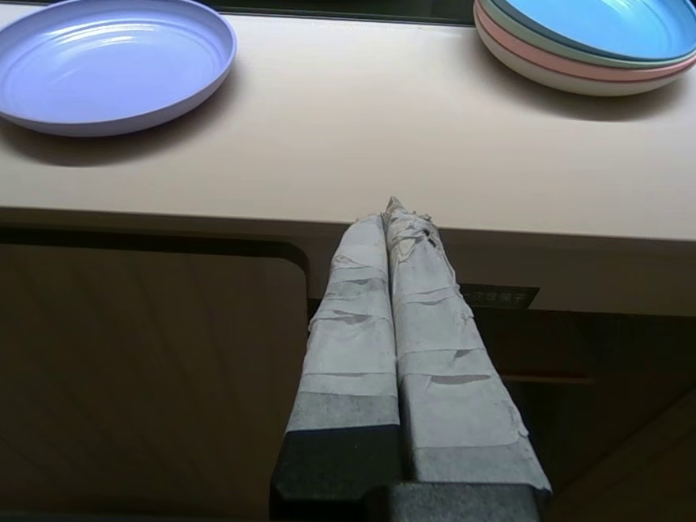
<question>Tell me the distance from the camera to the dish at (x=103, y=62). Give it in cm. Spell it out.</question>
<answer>Forty-one centimetres.</answer>
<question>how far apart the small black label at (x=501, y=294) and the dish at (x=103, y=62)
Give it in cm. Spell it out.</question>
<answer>Thirty-seven centimetres.</answer>
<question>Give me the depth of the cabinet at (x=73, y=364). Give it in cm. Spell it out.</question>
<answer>Forty-five centimetres.</answer>
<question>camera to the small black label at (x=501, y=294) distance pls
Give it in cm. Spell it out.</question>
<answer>Thirty-eight centimetres.</answer>
